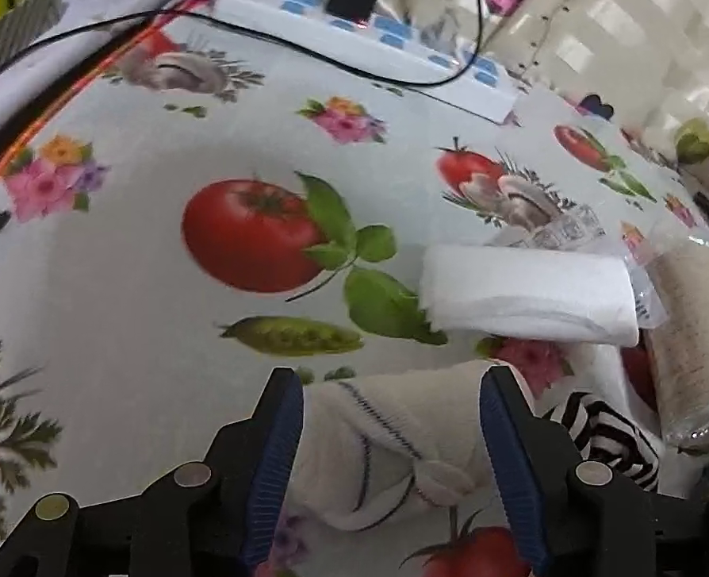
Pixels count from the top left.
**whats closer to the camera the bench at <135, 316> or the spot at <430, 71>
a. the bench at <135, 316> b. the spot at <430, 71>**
a. the bench at <135, 316>

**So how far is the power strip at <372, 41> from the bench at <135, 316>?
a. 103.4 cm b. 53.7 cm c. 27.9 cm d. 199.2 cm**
c. 27.9 cm

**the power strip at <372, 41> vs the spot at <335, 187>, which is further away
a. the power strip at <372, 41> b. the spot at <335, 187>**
a. the power strip at <372, 41>

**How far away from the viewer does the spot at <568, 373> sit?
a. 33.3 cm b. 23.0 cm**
b. 23.0 cm

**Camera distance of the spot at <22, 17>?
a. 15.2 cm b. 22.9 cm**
b. 22.9 cm

